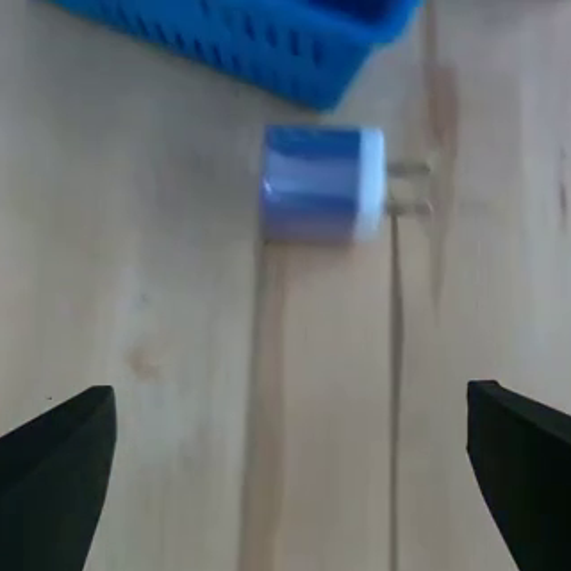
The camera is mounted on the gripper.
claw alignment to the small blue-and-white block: 1 cm to the right, then 3 cm up
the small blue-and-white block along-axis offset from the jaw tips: 7 cm
